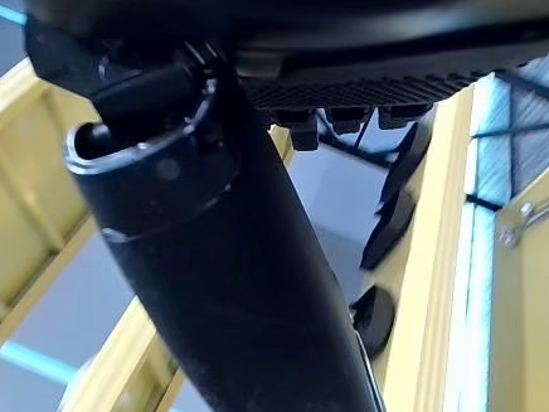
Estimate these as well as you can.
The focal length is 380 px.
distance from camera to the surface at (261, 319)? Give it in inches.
Around 2.6in.

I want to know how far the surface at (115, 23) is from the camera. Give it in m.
About 0.054m from the camera.

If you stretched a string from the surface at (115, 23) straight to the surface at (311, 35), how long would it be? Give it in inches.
Straight line: 1.1in.

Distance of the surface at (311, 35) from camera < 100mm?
yep

